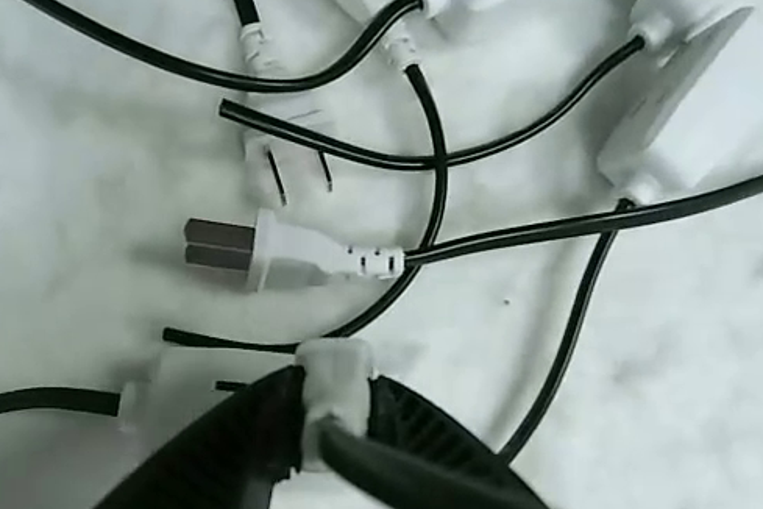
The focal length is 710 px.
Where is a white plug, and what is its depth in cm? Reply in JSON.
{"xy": [333, 375], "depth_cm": 13.2}
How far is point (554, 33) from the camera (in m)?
0.213
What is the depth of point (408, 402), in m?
0.129
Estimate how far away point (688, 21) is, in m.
0.191
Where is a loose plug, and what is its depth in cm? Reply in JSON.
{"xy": [276, 253], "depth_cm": 16.6}
